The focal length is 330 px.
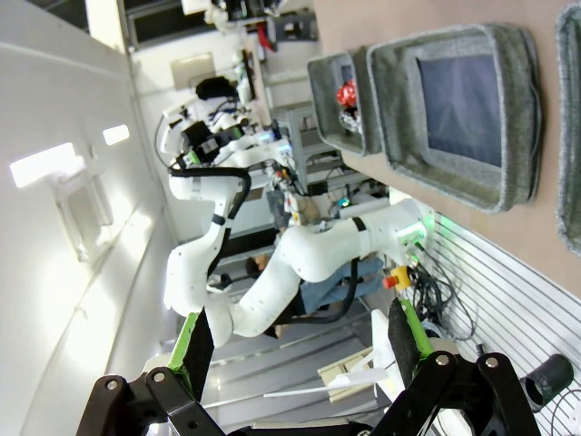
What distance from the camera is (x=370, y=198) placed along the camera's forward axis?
2.69m

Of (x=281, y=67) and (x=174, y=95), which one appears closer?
(x=281, y=67)

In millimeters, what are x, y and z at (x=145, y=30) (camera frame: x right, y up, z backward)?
(-2732, 3720, -5152)

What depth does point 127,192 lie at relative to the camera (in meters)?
4.07

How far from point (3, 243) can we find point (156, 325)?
2649 mm

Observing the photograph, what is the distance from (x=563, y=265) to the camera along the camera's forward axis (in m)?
0.31

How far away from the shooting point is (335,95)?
0.85 metres

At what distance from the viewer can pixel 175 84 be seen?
223.31 inches

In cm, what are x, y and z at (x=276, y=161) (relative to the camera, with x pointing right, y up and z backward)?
(-9.7, 49.1, -250.4)

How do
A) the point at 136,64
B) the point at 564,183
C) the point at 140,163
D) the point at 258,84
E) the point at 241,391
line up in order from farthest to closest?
the point at 136,64, the point at 140,163, the point at 241,391, the point at 258,84, the point at 564,183

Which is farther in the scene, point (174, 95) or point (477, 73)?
point (174, 95)

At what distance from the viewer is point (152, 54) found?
5.37 meters

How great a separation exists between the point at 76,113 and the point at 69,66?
1.900ft

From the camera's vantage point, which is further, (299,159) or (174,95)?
(174,95)

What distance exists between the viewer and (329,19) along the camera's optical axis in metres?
0.77

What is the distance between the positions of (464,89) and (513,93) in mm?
146

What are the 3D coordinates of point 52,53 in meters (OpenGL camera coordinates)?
(-2.307, 1.681, -2.316)

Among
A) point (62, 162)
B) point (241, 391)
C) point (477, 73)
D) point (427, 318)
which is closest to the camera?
point (477, 73)

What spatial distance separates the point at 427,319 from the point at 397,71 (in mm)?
752

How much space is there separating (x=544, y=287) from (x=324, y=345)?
4.00 meters

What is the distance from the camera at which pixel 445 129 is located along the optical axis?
0.48 meters

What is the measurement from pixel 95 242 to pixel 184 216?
337.6cm

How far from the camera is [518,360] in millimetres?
576
